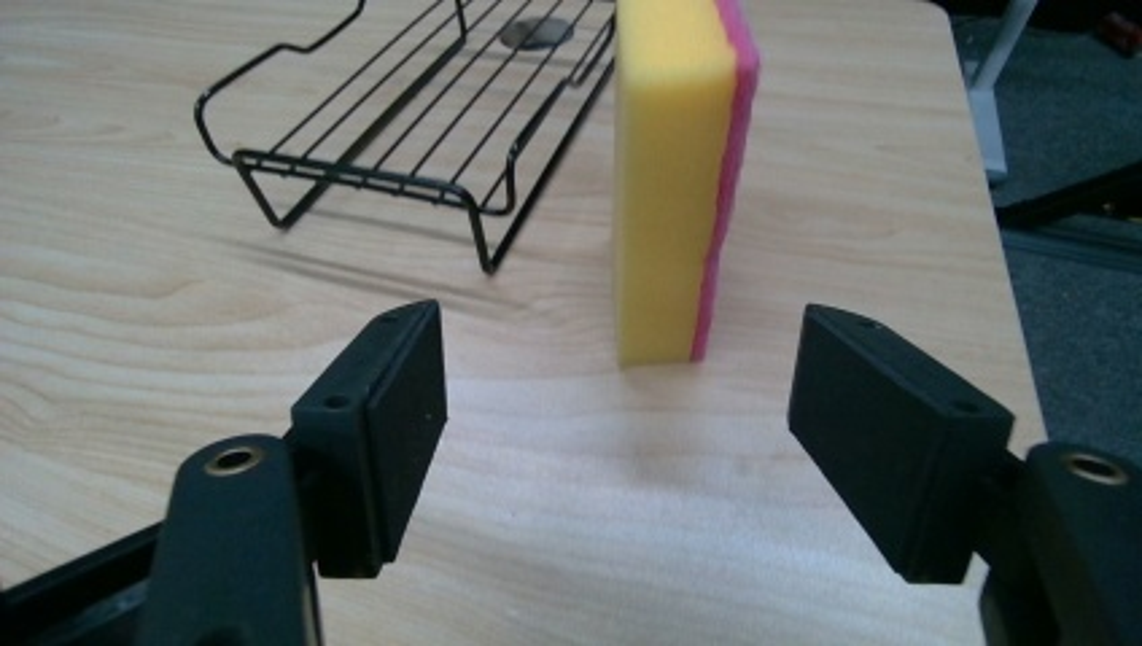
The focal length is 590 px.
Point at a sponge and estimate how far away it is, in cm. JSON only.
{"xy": [688, 49], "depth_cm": 12.8}
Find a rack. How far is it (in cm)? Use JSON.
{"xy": [445, 125], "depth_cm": 32.1}
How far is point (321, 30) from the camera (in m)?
0.411
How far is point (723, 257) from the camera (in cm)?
24.1
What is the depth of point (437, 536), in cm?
17.6
